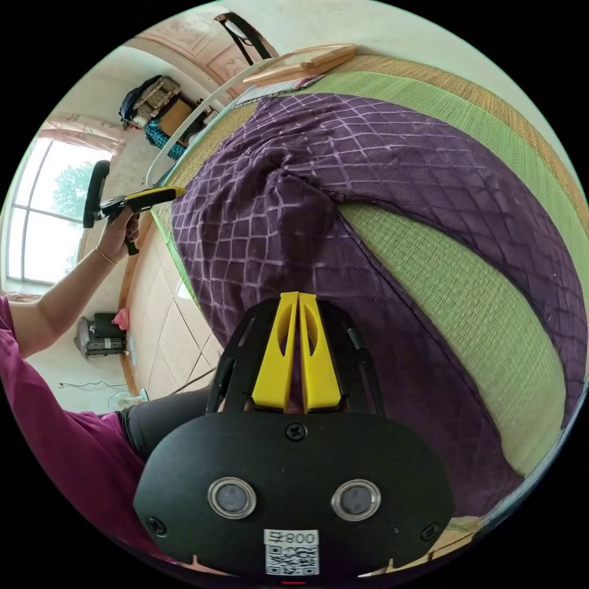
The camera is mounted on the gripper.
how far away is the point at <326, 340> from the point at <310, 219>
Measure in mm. It comes to 145 mm.
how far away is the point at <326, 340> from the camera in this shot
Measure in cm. Close to 8.3 cm.
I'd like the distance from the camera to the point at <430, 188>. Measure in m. Its depth is about 0.133 m.
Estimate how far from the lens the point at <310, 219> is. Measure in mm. Somewhere near 179 mm.
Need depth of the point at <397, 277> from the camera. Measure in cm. It's about 15.4 cm away.
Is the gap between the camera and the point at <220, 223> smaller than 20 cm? Nope.
